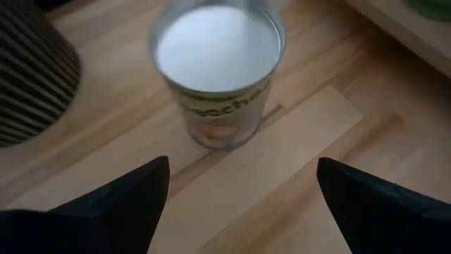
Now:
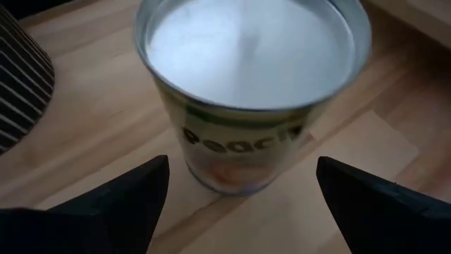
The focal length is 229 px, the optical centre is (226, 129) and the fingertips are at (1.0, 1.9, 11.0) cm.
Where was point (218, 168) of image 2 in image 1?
[205, 129]
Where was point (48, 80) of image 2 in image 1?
[77, 68]
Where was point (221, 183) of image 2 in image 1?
[210, 141]
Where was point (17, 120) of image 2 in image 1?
[53, 104]
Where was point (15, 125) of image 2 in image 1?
[51, 109]
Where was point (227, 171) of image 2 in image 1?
[211, 130]
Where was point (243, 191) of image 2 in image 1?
[226, 146]
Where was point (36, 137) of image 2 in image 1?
[72, 113]
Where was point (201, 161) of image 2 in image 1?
[193, 125]
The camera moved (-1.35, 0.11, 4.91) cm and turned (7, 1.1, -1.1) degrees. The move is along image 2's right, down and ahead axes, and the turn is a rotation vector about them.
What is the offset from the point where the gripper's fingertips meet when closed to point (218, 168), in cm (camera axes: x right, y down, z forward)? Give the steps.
Match in image 1: (205, 129)
Lens distortion: small
Without the rotation = (205, 129) rotated by (-7, -1.1, 1.1) degrees = (200, 157)
Parallax in x = 200 - 218 = -18 px
Pixels from centre = 200 - 226 = -26 px
Depth = (focal length × move right - pixels from centre × move ahead) / parallax = (229 × (-1.35) - (-26) × 4.91) / (-18) = (-309.15 - (-127.66)) / (-18) = -181.49 / (-18) = 10.1 cm
Right of the camera = (x - centre x) × depth / focal length = (218 - 226) × 10.1 / 229 = -0.4 cm
Down from the camera = (y - centre y) × depth / focal length = (168 - 129) × 10.1 / 229 = 1.7 cm
From the fingertips = (right, down, depth) - fingertips = (-0.4, 1.7, 10.1) - (1.0, 1.9, 11.0) = (-1.4, -0.2, -0.9) cm
Between the fingers? yes
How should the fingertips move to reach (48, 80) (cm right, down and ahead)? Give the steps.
Match in image 1: (77, 68)
Lens distortion: small
Without the rotation = (77, 68) rotated by (-7, -1.1, 1.1) degrees = (75, 94)
Parallax in x = 75 - 48 = 27 px
Pixels from centre = 75 - 226 = -151 px
Depth = (focal length × move right - pixels from centre × move ahead) / parallax = (229 × (-1.35) - (-151) × 4.91) / 27 = (-309.15 - (-741.41)) / 27 = 432.26 / 27 = 16.0 cm
Right of the camera ≈ -12.6 cm
Down from the camera ≈ -3.4 cm
From the fingertips = (right, down, depth) - fingertips = (-12.6, -3.4, 16.0) - (1.0, 1.9, 11.0) = (-13.6, -5.3, 5.0) cm
Between the fingers? no
